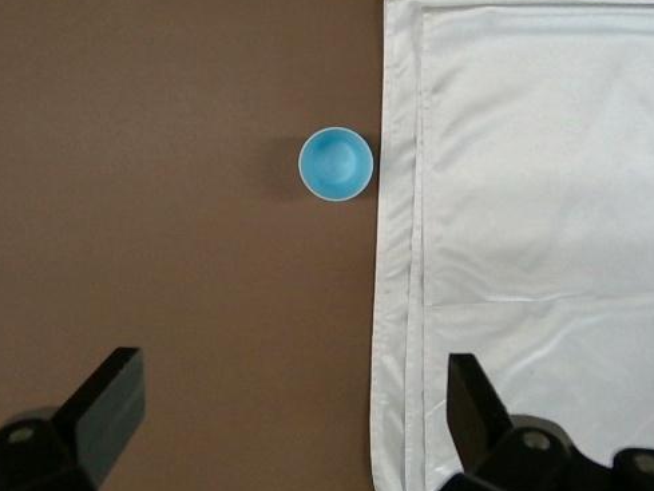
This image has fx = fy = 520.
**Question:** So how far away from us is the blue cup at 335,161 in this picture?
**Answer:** approximately 23.0 in

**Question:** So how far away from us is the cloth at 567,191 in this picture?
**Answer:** approximately 24.6 in

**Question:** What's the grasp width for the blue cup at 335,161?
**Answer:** approximately 3.2 in

